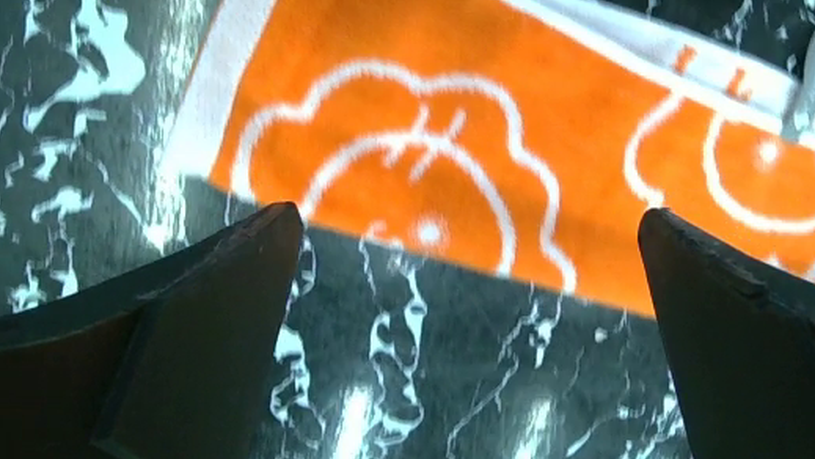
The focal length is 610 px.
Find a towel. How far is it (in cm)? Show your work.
Location: (451, 107)
Edges: (554, 288), (649, 20)
Size in the image = √((649 − 554)² + (288 − 20)²) = 284 px
Real size ≈ 12.3 cm
Distance from the camera = focal length × real size ÷ size in the image = 610 × 12.3 ÷ 284 = 26.4 cm
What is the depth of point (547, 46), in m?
0.245
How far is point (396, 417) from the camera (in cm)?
30.4
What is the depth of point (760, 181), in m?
0.290
